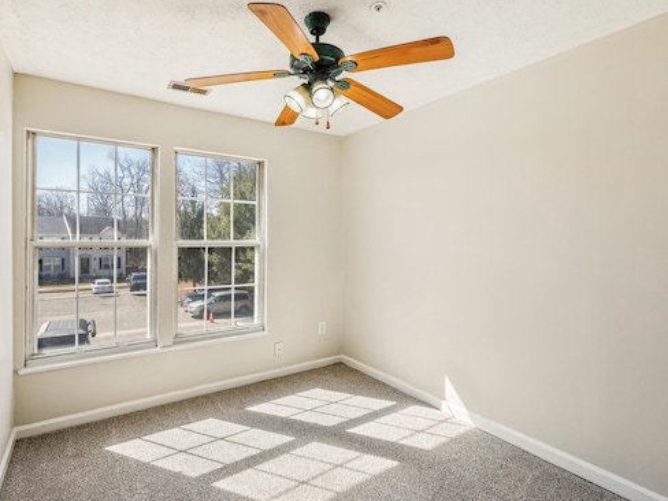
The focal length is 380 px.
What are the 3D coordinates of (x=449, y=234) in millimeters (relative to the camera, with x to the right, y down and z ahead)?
(929, -133, 3110)

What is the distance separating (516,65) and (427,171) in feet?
3.33

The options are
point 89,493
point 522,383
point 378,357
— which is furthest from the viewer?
point 378,357

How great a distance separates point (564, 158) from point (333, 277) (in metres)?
2.47

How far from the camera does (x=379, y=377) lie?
3.79 meters

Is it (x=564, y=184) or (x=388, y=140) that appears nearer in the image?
(x=564, y=184)

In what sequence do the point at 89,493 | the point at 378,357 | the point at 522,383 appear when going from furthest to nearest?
the point at 378,357 → the point at 522,383 → the point at 89,493

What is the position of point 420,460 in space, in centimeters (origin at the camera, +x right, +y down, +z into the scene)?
(55, 135, 251)

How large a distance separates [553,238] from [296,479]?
2176mm

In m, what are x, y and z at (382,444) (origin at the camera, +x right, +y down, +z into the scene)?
(0.33, 1.34, 2.68)

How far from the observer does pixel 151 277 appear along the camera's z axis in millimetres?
3129

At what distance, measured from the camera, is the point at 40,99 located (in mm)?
2579

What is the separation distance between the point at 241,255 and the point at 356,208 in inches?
51.5

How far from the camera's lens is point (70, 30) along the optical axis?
202 centimetres

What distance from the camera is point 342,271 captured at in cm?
427

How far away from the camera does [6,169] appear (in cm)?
226

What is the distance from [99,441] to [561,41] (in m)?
3.92

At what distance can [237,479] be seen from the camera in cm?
225

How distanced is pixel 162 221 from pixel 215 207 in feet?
1.75

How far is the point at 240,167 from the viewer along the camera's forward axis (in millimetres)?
3629

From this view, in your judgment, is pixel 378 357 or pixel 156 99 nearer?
pixel 156 99

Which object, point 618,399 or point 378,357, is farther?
point 378,357

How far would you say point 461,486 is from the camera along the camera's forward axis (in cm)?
227
